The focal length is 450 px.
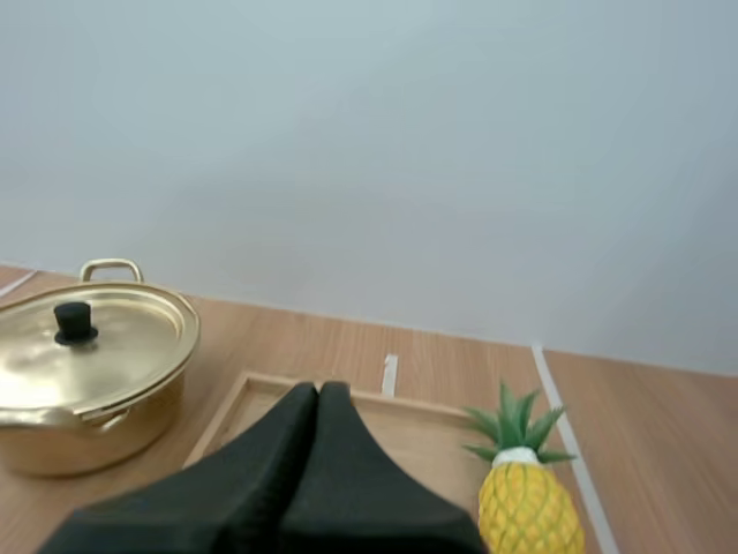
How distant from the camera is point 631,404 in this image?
1.465 feet

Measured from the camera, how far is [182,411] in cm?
37.8

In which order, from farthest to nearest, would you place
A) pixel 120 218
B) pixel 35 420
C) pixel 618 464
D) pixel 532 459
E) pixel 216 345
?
pixel 120 218 → pixel 216 345 → pixel 618 464 → pixel 532 459 → pixel 35 420

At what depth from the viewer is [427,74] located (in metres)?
0.405

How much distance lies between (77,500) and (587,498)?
367 mm

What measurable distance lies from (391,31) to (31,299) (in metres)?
0.383

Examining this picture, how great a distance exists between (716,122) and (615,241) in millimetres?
131

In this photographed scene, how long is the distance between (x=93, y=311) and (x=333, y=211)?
9.43 inches

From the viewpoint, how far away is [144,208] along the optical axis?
0.502 m

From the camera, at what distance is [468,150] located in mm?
432

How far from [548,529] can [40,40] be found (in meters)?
0.590

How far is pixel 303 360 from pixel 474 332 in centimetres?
20.1

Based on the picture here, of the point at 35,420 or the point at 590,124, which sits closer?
the point at 35,420

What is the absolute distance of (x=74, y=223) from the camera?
52.4cm

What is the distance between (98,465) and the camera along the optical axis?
312mm

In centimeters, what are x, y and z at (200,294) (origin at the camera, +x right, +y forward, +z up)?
(-21.0, 54.6, -1.8)

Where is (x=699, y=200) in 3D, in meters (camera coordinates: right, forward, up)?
(0.314, 0.427, 0.077)

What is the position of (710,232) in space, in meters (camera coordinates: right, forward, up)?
(0.335, 0.440, 0.047)

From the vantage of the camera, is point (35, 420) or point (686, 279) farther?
point (686, 279)

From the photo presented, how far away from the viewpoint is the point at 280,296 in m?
0.533

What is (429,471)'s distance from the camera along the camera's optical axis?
34.0 centimetres

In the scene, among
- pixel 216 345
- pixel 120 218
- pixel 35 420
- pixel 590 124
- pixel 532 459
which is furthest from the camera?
pixel 120 218
